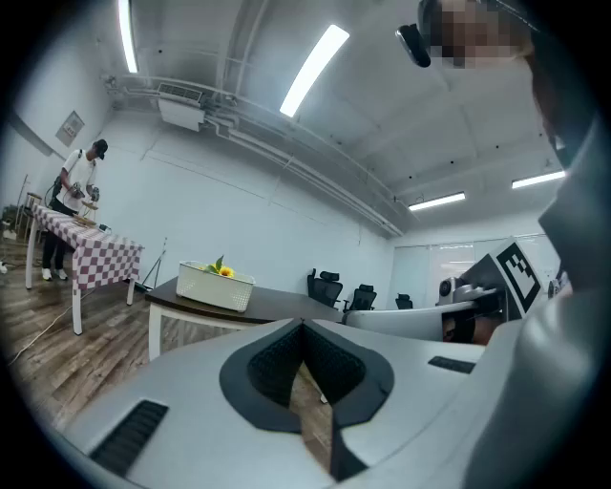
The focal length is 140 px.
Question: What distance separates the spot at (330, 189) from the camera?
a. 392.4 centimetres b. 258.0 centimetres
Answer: b

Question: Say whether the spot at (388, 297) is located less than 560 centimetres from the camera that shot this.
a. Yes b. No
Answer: a

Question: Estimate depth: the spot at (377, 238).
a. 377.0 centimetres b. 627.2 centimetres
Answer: a

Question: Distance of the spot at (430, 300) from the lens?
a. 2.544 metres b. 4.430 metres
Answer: a

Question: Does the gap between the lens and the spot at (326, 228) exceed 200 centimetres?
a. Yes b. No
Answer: a

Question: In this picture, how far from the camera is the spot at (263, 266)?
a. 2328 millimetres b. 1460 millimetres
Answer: a

